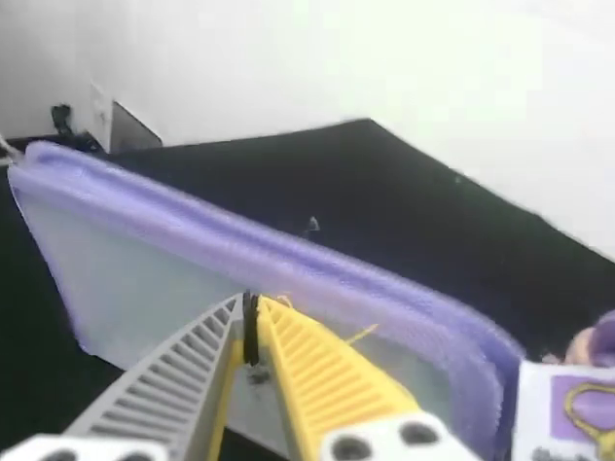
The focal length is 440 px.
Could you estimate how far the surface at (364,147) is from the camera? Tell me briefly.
63.7 centimetres.
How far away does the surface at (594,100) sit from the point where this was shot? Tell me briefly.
Somewhere near 49.7 centimetres.
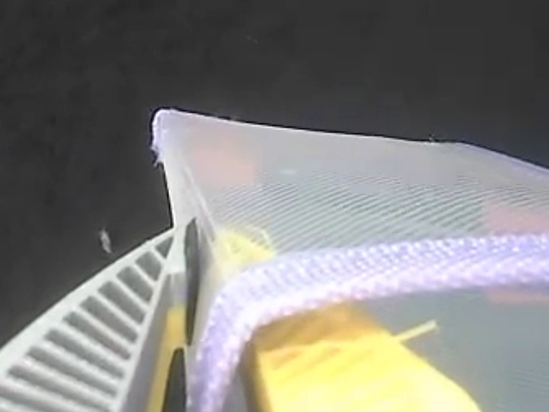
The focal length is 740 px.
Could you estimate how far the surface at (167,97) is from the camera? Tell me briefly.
28.7 centimetres.
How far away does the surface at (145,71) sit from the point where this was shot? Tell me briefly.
Somewhere near 28.6 centimetres.
